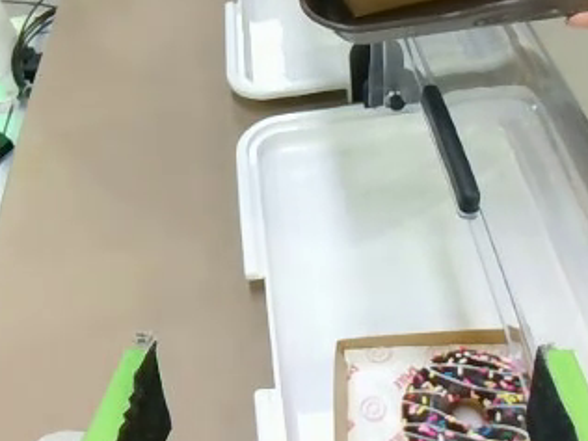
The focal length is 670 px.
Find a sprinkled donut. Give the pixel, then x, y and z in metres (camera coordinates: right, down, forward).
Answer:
(466, 415), at (0.113, 0.131, 0.426)

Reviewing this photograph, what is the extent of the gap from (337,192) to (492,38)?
0.856ft

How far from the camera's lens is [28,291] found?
0.579m

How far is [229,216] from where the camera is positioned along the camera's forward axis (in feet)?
1.989

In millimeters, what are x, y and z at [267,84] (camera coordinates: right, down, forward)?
(-28, -138, 680)

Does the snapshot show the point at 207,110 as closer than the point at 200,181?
No

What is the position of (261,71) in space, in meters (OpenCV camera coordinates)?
(-0.036, -0.160, 0.716)

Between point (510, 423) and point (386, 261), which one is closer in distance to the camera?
point (510, 423)

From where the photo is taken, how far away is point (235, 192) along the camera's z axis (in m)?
0.625

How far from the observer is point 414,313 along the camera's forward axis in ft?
1.705

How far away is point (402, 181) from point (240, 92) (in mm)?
193

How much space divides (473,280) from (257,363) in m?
0.184

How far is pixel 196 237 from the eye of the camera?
59.7 centimetres

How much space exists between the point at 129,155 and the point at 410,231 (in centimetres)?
29.6

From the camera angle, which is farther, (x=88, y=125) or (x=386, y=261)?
(x=88, y=125)

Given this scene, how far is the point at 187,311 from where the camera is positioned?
549 mm

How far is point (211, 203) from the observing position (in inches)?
24.39

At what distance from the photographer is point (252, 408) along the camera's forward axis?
1.608 feet
